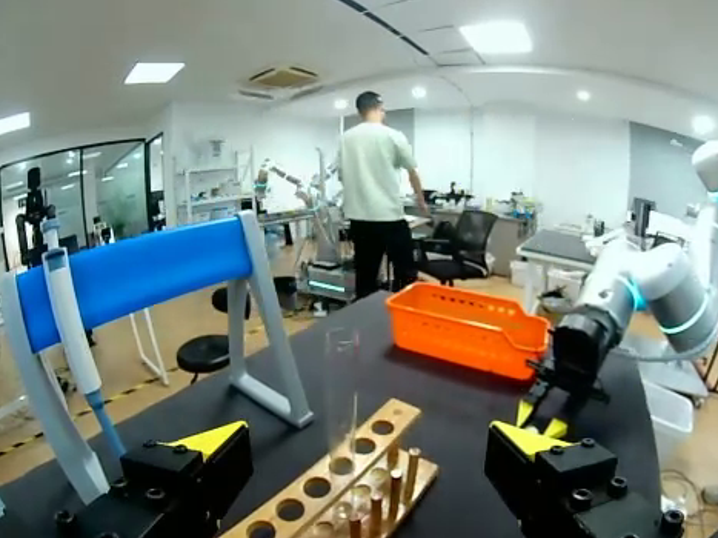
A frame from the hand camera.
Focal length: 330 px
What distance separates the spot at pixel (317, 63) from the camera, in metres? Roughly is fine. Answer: 3.41 m
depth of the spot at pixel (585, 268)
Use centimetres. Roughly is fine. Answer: 144 cm
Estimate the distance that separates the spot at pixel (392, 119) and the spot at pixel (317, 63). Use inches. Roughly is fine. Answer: 101 in
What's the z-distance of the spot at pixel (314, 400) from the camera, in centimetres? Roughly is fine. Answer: 45 cm
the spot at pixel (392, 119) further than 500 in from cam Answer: no
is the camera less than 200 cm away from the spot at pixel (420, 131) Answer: no
